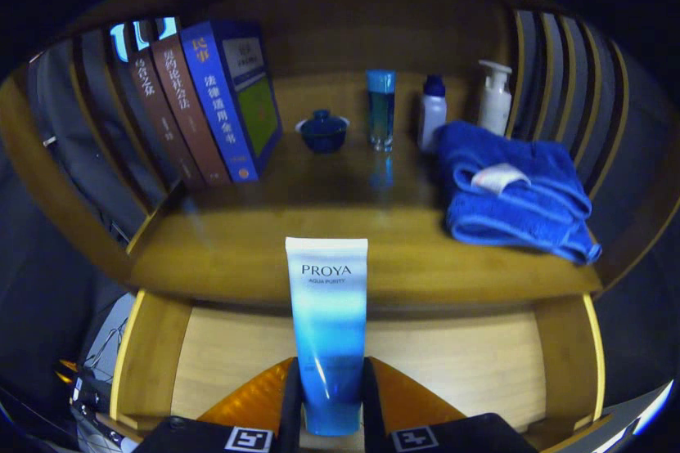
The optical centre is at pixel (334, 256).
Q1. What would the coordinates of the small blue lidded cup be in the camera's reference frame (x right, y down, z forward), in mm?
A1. (-12, -187, 315)

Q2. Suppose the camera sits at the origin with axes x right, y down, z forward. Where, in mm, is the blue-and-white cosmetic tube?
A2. (-3, 36, 131)

